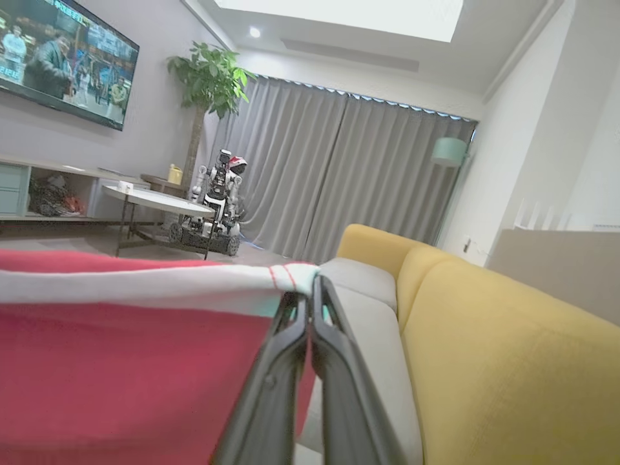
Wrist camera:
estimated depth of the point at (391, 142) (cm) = 353
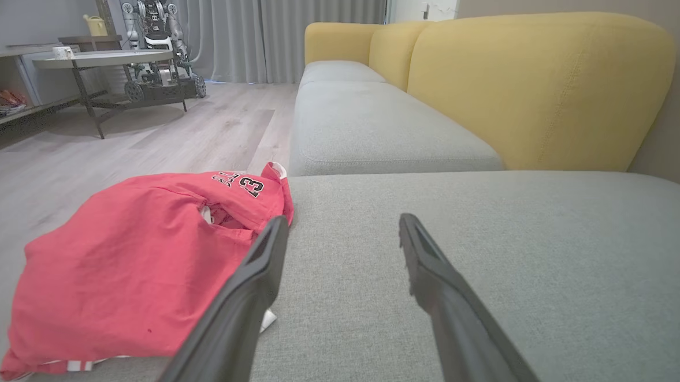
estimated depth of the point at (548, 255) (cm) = 33
